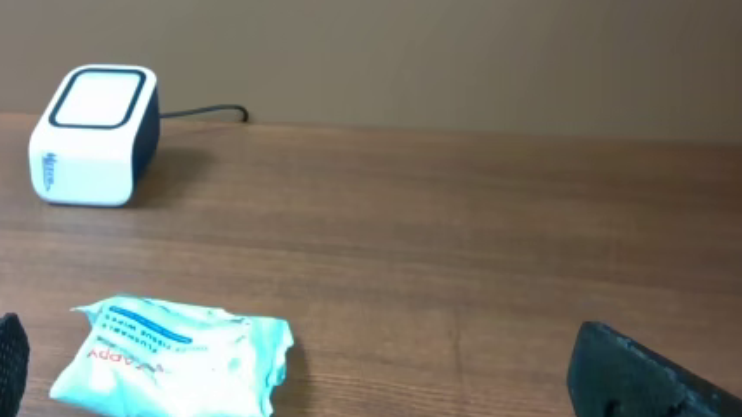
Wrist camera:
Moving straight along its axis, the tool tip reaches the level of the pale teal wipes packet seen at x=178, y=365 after 14 cm.
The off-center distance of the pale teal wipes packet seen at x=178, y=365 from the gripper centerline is 6 cm left.
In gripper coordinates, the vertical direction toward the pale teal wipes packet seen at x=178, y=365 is down.
